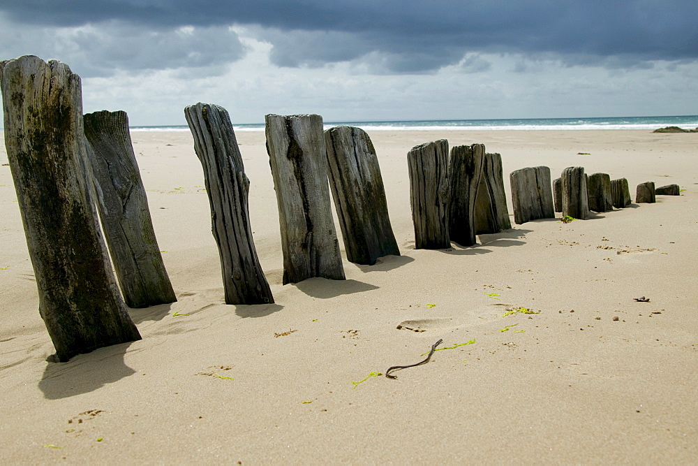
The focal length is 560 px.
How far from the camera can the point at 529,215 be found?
695 centimetres

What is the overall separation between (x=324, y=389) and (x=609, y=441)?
44.6 inches

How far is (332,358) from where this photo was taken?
2.79 metres

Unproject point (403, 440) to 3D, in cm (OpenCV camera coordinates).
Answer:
(20, 75, 201)

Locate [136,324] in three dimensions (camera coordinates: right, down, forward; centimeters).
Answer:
(-149, 64, 389)

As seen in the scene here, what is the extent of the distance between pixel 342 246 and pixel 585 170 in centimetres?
787

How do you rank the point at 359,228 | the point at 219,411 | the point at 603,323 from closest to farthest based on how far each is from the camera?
the point at 219,411
the point at 603,323
the point at 359,228

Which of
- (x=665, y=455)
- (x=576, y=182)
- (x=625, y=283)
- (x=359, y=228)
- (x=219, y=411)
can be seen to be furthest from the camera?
(x=576, y=182)

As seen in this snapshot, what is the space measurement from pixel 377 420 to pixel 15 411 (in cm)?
168

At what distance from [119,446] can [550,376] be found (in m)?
1.76

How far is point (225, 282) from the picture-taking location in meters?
4.13

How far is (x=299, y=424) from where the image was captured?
217 centimetres

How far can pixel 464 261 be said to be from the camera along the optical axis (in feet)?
16.2

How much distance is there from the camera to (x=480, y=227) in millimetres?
6410

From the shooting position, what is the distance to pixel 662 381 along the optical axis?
2.27 meters

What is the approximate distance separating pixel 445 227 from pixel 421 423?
11.9 feet

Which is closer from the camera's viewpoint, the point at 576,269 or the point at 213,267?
the point at 576,269

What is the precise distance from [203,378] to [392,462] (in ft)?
3.74

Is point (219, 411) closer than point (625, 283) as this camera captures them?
Yes

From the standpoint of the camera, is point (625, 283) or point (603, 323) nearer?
point (603, 323)

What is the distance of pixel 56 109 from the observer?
10.2ft

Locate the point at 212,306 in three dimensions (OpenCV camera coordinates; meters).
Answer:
(-1.02, 0.55, 4.16)

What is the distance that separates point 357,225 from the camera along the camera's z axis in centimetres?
520
